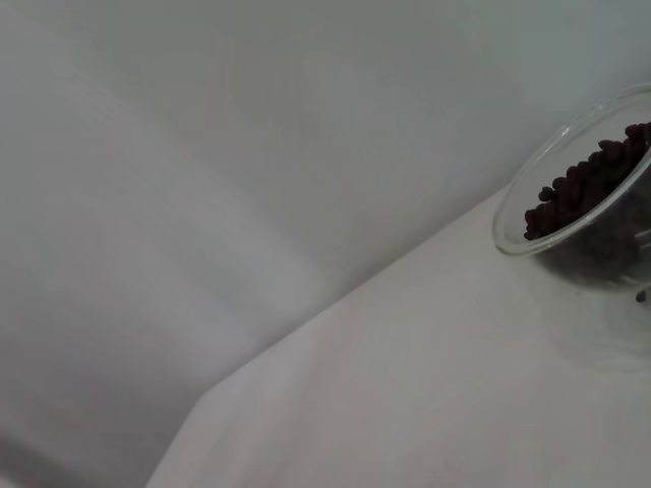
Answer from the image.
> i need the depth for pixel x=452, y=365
347 mm
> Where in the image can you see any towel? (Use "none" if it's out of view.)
none
